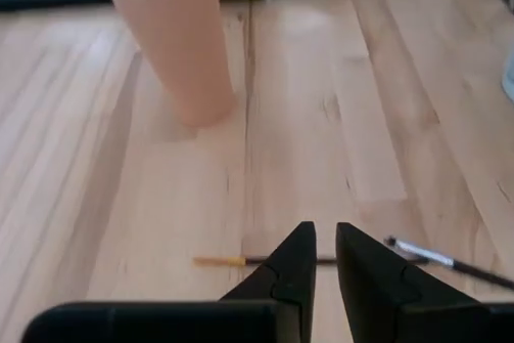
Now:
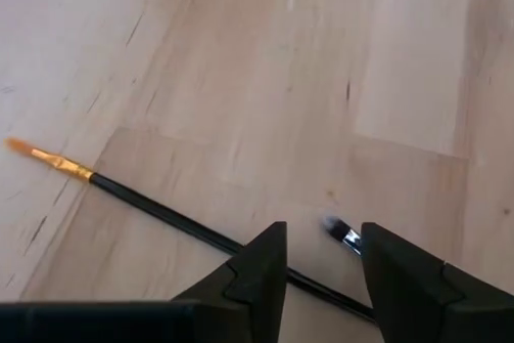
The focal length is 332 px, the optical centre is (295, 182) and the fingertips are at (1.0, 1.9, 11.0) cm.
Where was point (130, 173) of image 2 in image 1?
[259, 254]
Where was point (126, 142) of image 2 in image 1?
[250, 240]
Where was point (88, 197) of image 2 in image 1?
[244, 273]
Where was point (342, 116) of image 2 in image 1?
[349, 196]
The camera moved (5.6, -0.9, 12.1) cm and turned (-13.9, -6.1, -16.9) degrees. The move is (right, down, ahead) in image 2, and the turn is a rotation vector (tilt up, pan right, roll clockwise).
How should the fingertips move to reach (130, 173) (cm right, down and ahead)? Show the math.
Same point in image 1: (259, 254)
Lens distortion: small
Corrected for the turn = (259, 254) rotated by (13.9, 6.1, 16.9) degrees = (287, 165)
Disparity in x = 287 - 130 = 157 px
Pixels from centre = 287 - 295 = -8 px
Depth = (focal length * move right - pixels from centre * move ahead) / disparity = (332 * 5.6 - (-8) * 12.1) / 157 = (1859.2 - (-96.8)) / 157 = 1956 / 157 = 12.5 cm
Right of the camera = (x - centre x) * depth / focal length = (130 - 295) * 12.5 / 332 = -6.2 cm
Down from the camera = (y - centre y) * depth / focal length = (173 - 182) * 12.5 / 332 = -0.3 cm
Offset = (right, down, depth) - fingertips = (-6.2, -0.3, 12.5) - (1.0, 1.9, 11.0) = (-7.2, -2.2, 1.5) cm
Between the fingers? no
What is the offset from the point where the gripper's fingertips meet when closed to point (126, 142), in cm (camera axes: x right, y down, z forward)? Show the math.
Same point in image 1: (250, 240)
Lens distortion: small
Corrected for the turn = (250, 240) rotated by (13.9, 6.1, 16.9) degrees = (283, 150)
Disparity in x = 283 - 126 = 157 px
Pixels from centre = 283 - 295 = -12 px
Depth = (focal length * move right - pixels from centre * move ahead) / disparity = (332 * 5.6 - (-12) * 12.1) / 157 = (1859.2 - (-145.2)) / 157 = 2004.4 / 157 = 12.8 cm
Right of the camera = (x - centre x) * depth / focal length = (126 - 295) * 12.8 / 332 = -6.5 cm
Down from the camera = (y - centre y) * depth / focal length = (142 - 182) * 12.8 / 332 = -1.5 cm
Offset = (right, down, depth) - fingertips = (-6.5, -1.5, 12.8) - (1.0, 1.9, 11.0) = (-7.5, -3.4, 1.8) cm
Between the fingers? no
